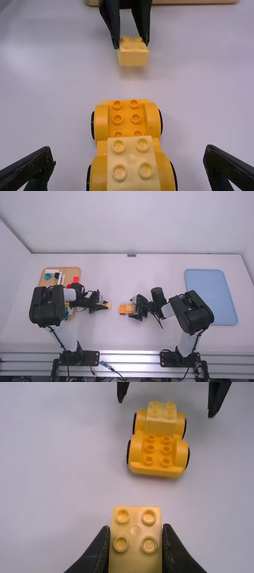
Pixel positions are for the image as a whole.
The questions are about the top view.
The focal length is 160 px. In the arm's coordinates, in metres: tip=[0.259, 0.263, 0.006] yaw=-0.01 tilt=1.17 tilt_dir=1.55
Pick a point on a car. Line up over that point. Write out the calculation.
Car: pixel (127, 126)
Where the gripper would land: (128, 159)
Error right in the image ≈ 0.000 m
Error up in the image ≈ 0.035 m
Image right, in the arm's axes = (cos(yaw), sin(yaw)) = (cos(-0.01), sin(-0.01)) = (1.000, -0.010)
Image up, in the arm's axes = (-sin(yaw), cos(yaw)) = (0.010, 1.000)
Move = error right × image right + error up × image up = 0.000 × (1.000, -0.010) + 0.035 × (0.010, 1.000) = (0.000, 0.035) m
Target = tip + move = (0.259, 0.263) + (0.000, 0.035) = (0.259, 0.298) m
Length of the move = √(0.000² + 0.035²) = 0.035 m
Lined up before moving (within 0.02 m)? 0.035 ≥ 0.02, so no
